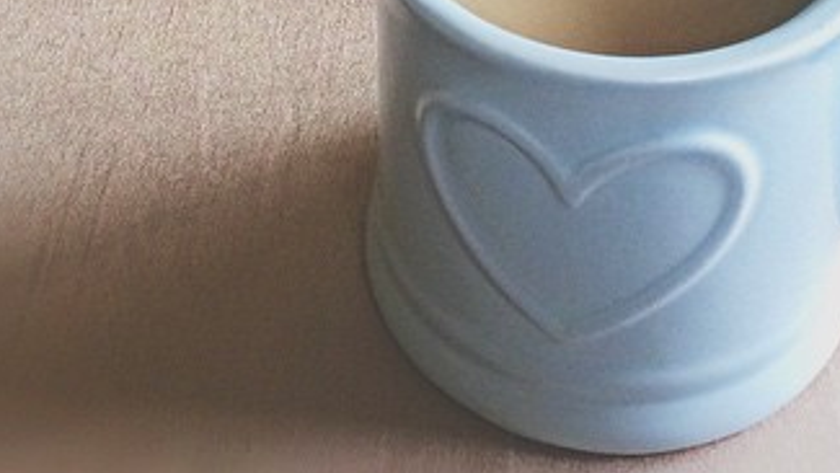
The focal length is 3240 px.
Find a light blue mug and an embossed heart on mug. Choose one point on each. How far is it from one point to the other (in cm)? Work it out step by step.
Light blue mug: at (681, 153), depth ≈ 60.5 cm
Embossed heart on mug: at (588, 215), depth ≈ 61.6 cm
Difference across the image ≈ 2.1 cm
Depth difference = 61.6 - 60.5 = 1.1 cm
Total distance = √(difference across the image² + depth difference²) = √(2.1² + 1.1²) = 2.4 cm
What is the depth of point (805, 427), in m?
0.66
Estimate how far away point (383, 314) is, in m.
0.68
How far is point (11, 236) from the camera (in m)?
0.70
